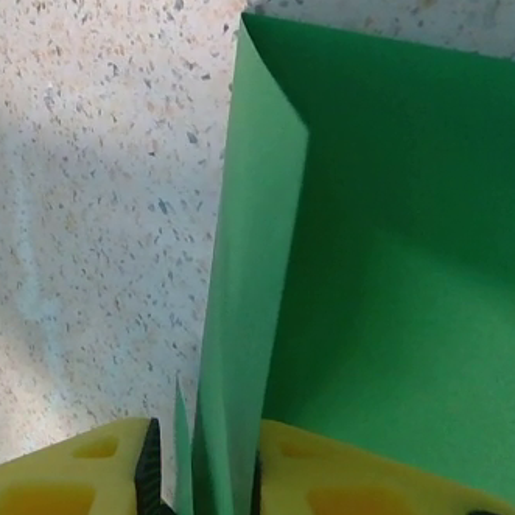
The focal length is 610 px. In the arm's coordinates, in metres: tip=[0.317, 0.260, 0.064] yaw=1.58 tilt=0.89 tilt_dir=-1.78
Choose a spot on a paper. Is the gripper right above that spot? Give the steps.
Paper: pixel (434, 310)
Spot straight below the gripper: (390, 342)
Gap right in the picture ≈ 0.008 m
Gap up in the picture ≈ 0.010 m
Picture right, in the arm's axes = (cos(yaw), sin(yaw)) = (cos(1.58), sin(1.58)) = (-0.009, 1.000)
Picture up, in the arm's axes = (-sin(yaw), cos(yaw)) = (-1.000, -0.009)
Move = gap right × picture right + gap up × picture up = 0.008 × (-0.009, 1.000) + 0.010 × (-1.000, -0.009) = (-0.010, 0.008) m
Goal = tip + move = (0.317, 0.260) + (-0.010, 0.008) = (0.307, 0.268) m
Length of the move = √((-0.010)² + 0.008²) = 0.013 m
Lined up (within 0.02 m)? 0.013 < 0.02, so yes
